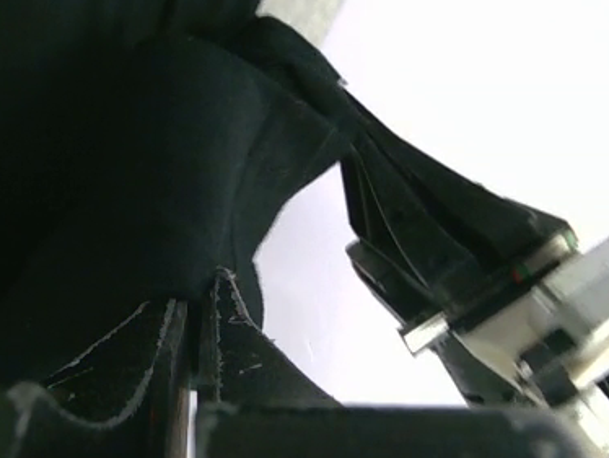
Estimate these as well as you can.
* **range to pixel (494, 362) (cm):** 25.3
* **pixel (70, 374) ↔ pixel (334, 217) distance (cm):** 60.1
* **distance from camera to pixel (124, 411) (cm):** 6.5
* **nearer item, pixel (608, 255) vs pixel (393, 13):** pixel (608, 255)
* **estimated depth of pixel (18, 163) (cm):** 22.3
